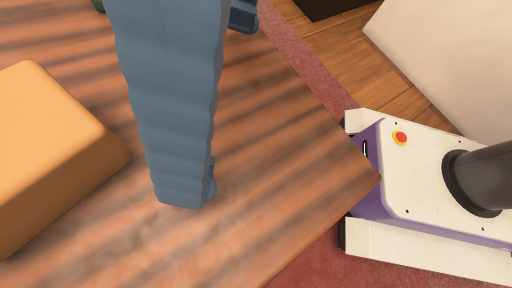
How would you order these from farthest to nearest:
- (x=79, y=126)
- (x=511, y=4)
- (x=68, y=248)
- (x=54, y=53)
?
(x=511, y=4)
(x=54, y=53)
(x=68, y=248)
(x=79, y=126)

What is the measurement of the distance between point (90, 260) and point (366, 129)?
70.1 cm

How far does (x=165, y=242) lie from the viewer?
0.211 meters

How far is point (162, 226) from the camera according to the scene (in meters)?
0.215

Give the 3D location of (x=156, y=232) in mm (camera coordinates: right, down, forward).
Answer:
(-104, 92, 212)

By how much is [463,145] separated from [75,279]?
0.936m

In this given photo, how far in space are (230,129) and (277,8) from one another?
110.8 cm

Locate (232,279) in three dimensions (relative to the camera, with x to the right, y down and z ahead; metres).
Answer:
(-0.024, 0.140, 0.210)

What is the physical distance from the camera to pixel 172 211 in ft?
0.731

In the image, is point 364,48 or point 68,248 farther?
point 364,48

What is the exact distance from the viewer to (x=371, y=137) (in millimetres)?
613

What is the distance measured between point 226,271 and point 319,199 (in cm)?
13.8

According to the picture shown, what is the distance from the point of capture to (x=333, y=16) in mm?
1182

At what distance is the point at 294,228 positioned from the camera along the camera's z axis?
0.243 metres

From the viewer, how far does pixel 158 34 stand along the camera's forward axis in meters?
0.062

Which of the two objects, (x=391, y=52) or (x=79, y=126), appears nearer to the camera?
(x=79, y=126)

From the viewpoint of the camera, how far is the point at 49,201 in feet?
0.558

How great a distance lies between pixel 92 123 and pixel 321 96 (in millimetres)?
879

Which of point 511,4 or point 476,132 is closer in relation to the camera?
point 511,4

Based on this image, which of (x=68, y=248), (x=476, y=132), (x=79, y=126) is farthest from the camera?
(x=476, y=132)

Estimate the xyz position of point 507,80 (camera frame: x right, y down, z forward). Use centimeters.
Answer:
(101.2, -25.5, 81.8)

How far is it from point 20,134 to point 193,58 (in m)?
0.176

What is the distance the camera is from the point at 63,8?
293 millimetres
